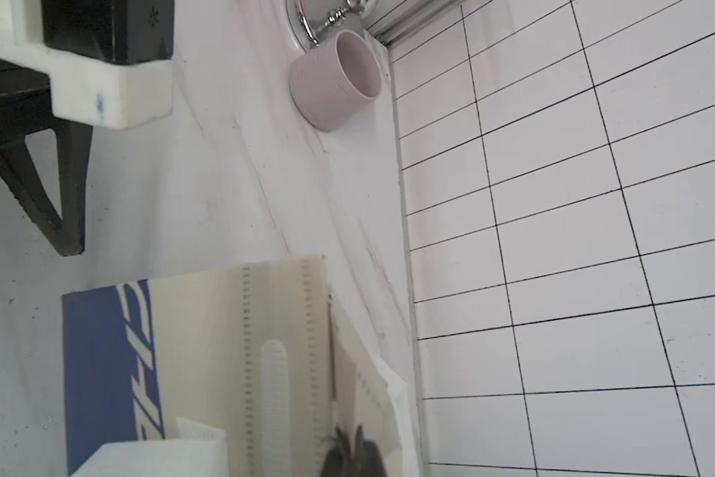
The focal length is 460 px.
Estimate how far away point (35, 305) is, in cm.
33.4
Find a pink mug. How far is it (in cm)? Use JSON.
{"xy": [334, 80], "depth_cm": 56.2}
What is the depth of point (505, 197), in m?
0.645
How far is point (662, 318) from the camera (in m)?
0.487
